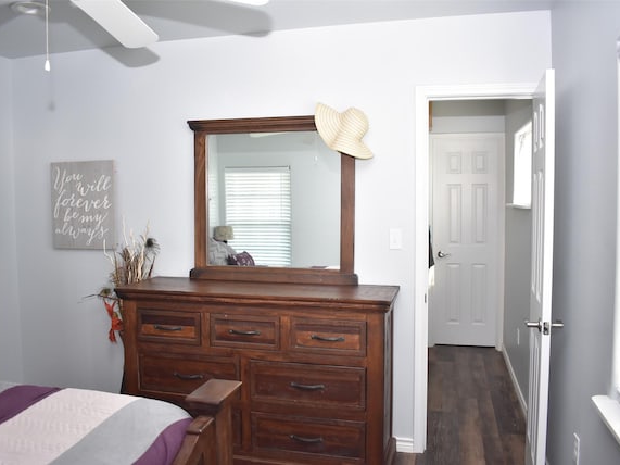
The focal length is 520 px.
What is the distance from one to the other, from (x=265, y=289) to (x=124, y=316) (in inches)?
31.3

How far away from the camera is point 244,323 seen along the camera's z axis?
258 cm

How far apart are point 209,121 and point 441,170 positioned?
8.43 feet

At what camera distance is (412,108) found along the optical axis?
9.16 feet

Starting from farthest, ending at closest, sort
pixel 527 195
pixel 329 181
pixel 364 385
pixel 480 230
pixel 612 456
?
pixel 480 230, pixel 527 195, pixel 329 181, pixel 364 385, pixel 612 456

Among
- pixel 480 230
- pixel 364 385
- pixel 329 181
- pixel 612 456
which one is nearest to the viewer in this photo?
pixel 612 456

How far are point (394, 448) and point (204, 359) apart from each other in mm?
1143

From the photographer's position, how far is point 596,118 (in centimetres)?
187

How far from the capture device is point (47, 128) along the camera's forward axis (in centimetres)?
338

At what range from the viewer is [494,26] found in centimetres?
269

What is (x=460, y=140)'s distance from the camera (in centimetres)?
478

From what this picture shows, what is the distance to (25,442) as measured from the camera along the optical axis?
136 cm

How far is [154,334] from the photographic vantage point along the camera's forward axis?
274 cm

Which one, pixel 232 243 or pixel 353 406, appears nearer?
pixel 353 406

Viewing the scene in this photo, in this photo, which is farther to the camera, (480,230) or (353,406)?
(480,230)

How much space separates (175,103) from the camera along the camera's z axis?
312cm

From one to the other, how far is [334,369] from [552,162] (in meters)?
1.32

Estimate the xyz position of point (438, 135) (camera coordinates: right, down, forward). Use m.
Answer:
(1.18, -0.90, 4.79)

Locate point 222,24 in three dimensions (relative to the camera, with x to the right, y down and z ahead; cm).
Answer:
(-48, -113, 282)

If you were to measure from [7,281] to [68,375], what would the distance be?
75 centimetres

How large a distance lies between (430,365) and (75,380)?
2.75m

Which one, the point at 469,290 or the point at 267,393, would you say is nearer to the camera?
the point at 267,393

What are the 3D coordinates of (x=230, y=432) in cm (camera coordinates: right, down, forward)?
(-25, 64, 165)
